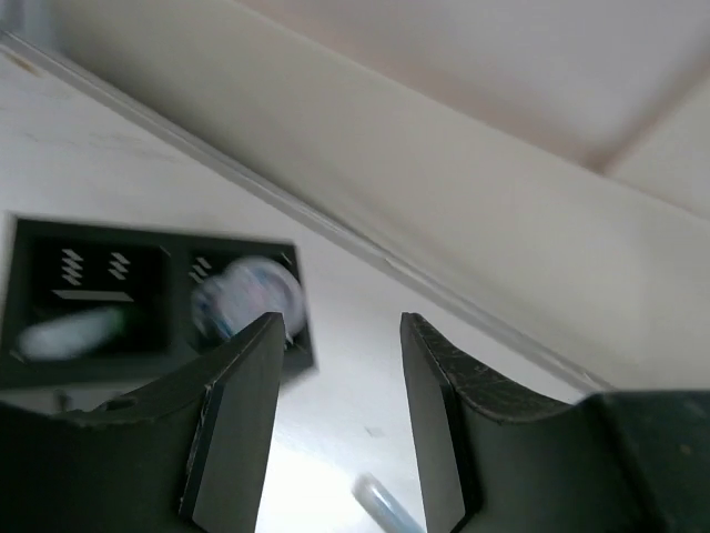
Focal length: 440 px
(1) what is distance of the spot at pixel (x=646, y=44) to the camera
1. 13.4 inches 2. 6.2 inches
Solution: 1
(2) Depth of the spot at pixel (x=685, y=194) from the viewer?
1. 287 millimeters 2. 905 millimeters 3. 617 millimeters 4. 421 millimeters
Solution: 4
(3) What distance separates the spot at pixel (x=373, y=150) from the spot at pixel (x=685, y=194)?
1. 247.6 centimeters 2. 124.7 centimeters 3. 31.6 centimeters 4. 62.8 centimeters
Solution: 3
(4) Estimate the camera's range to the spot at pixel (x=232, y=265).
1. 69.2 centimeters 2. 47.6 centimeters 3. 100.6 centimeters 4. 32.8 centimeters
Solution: 4
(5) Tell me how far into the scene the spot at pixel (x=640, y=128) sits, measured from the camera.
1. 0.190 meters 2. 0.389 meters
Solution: 2
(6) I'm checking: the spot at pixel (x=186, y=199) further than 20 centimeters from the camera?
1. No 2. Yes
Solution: 2
